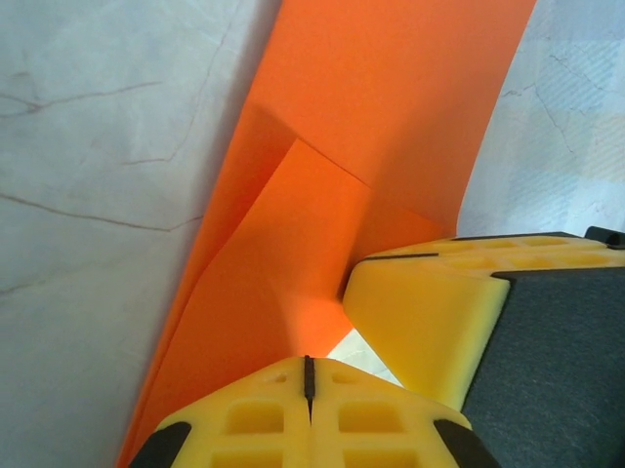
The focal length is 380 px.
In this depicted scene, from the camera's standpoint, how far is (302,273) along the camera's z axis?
0.090 meters

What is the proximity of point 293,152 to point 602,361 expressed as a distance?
0.241ft

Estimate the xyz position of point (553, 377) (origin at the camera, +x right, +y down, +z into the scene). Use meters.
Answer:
(0.049, 0.028, 0.075)

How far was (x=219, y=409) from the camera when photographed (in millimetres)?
68

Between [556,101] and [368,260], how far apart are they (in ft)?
0.477

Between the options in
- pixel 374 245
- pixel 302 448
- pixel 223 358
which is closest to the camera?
pixel 302 448

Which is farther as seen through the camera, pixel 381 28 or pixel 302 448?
pixel 381 28

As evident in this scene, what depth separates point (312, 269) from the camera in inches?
3.66

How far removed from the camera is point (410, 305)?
0.087m

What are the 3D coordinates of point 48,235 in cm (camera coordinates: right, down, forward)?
(-3.7, 0.0, 5.4)

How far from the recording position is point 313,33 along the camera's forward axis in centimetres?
7.4

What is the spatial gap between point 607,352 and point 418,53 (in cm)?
7.9

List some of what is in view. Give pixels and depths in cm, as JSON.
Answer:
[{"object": "creased paper", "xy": [372, 118], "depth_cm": 9.2}]

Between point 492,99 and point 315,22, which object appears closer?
point 315,22

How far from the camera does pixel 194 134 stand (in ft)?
0.211

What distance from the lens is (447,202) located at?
13.2 centimetres

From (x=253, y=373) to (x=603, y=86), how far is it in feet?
0.855

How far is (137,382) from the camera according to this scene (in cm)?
7.1
